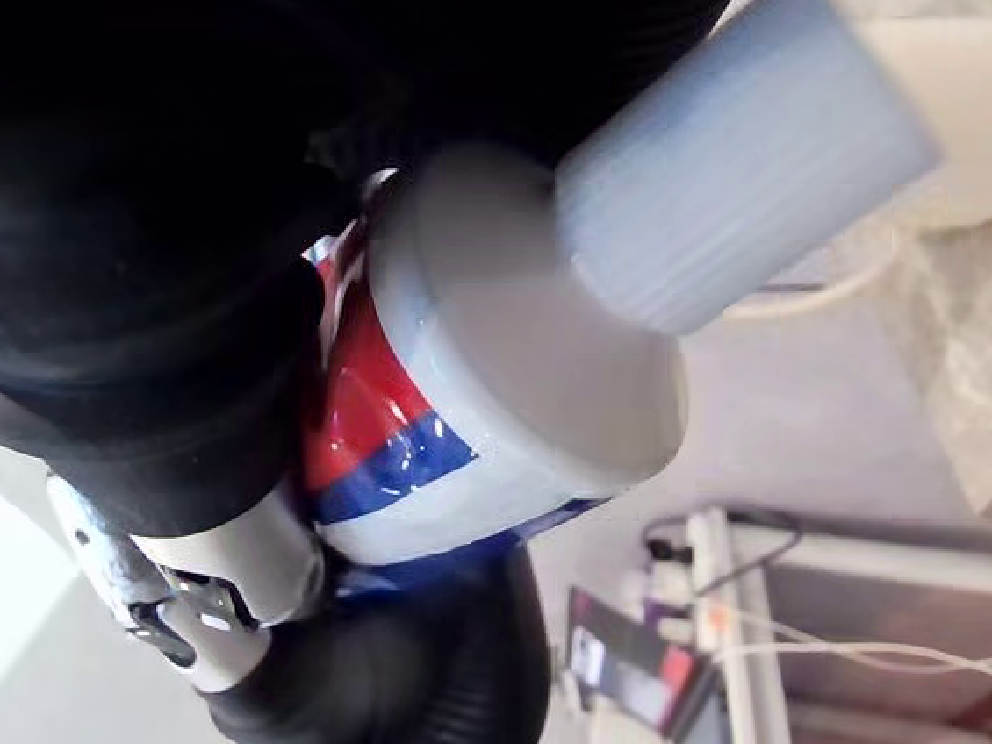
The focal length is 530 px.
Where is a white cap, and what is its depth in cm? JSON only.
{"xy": [776, 134], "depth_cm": 6.4}
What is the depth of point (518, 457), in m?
0.079
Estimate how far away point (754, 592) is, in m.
0.811
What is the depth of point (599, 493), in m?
0.085
